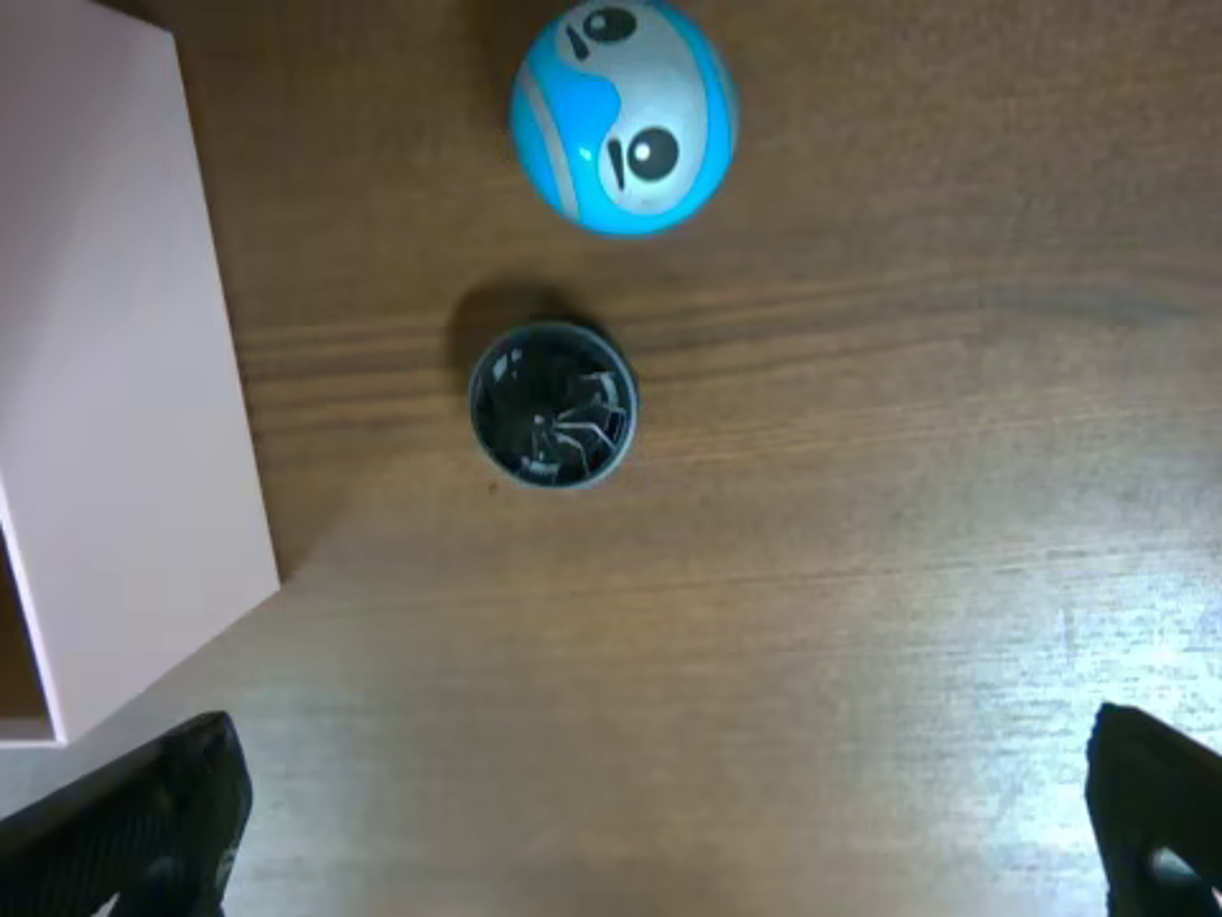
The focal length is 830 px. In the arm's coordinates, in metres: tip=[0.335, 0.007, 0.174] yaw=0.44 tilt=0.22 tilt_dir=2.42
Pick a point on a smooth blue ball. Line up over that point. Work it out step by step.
Smooth blue ball: pixel (627, 98)
Spot straight below the gripper: (697, 438)
Offset right in the picture ≈ -0.017 m
Offset up in the picture ≈ 0.094 m
Picture right, in the arm's axes = (cos(yaw), sin(yaw)) = (cos(0.44), sin(0.44)) = (0.905, 0.426)
Picture up, in the arm's axes = (-sin(yaw), cos(yaw)) = (-0.426, 0.905)
Move = offset right × picture right + offset up × picture up = -0.017 × (0.905, 0.426) + 0.094 × (-0.426, 0.905) = (-0.055, 0.078) m
Goal = tip + move = (0.335, 0.007) + (-0.055, 0.078) = (0.280, 0.085) m
Length of the move = √((-0.055)² + 0.078²) = 0.095 m
Already lined up (within 0.02 m)? 0.095 ≥ 0.02, so no
